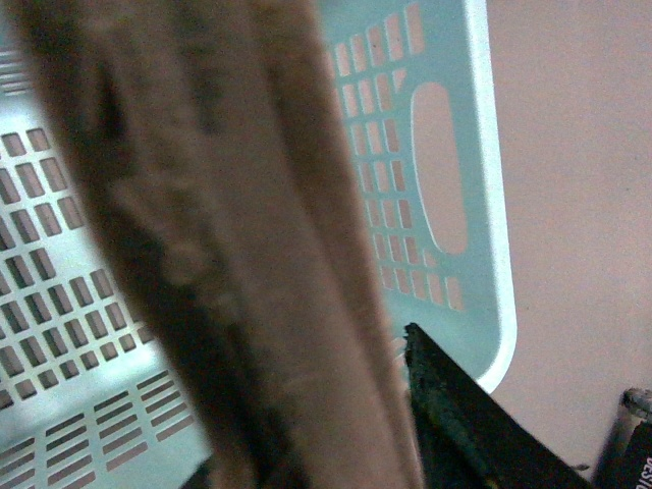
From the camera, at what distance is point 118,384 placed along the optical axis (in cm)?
30.0

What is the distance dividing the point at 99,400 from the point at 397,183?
0.26m

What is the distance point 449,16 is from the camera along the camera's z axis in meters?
0.21

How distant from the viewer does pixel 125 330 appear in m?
0.30

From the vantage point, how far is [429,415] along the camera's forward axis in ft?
0.26

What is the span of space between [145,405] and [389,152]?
240 mm

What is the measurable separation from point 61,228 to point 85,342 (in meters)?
0.08

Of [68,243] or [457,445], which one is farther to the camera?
[68,243]

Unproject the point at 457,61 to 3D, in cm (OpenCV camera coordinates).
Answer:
(7.0, -9.9, 21.3)

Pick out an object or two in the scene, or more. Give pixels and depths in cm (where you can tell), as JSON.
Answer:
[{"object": "blurred handle", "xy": [205, 204]}, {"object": "basket wall", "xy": [489, 204], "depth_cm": 23.2}]

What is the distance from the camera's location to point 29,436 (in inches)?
10.53

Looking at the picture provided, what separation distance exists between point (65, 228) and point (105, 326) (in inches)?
2.94

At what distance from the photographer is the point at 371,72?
0.25 m

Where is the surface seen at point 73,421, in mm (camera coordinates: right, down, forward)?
(-172, 117, 276)

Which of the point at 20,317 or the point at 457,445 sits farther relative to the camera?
the point at 20,317

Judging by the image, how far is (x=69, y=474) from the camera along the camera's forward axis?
0.778 ft

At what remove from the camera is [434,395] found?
3.08 inches

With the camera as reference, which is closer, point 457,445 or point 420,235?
point 457,445
